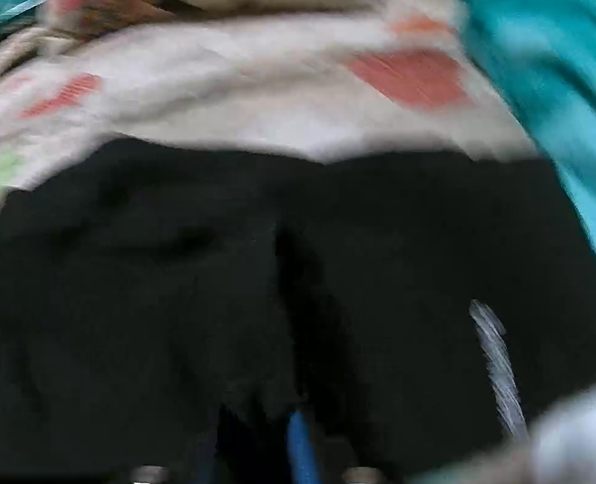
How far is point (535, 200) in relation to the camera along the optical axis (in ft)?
0.60

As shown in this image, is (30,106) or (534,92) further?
(30,106)

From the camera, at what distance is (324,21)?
32.0 centimetres

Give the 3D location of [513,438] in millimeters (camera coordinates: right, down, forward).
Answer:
(96, 77, 126)

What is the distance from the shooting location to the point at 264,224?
0.18 m

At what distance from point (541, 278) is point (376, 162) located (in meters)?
0.10

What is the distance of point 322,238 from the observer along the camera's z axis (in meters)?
0.17

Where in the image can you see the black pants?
[257, 300]

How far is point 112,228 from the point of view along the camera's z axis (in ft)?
0.60

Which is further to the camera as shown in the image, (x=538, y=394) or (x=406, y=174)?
(x=406, y=174)

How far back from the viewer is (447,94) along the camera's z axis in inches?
10.00

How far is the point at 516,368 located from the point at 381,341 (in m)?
0.07

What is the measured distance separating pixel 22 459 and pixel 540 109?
1.125 feet

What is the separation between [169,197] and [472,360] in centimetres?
16.7

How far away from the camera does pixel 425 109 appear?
0.807 feet

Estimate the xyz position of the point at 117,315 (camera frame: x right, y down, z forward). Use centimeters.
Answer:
(-8.1, 3.1, 15.2)

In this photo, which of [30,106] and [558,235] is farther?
[30,106]

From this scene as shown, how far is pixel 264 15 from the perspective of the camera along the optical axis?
0.33m
